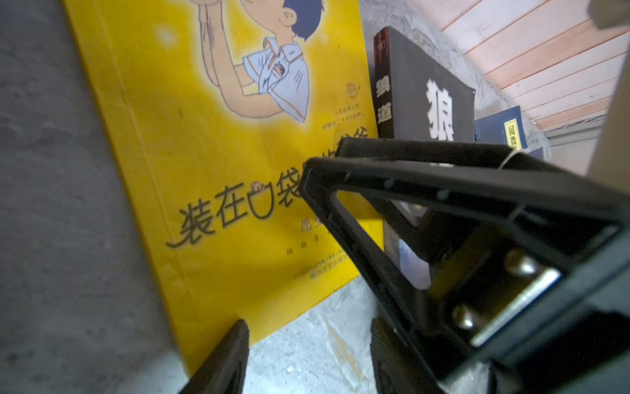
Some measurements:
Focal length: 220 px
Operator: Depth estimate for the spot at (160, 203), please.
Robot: 0.089 meters
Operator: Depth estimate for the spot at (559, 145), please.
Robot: 0.499 meters
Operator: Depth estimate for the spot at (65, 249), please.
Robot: 0.077 meters
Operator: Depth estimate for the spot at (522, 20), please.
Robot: 0.262 meters
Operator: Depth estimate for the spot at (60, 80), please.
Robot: 0.078 meters
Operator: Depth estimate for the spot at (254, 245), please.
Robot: 0.109 meters
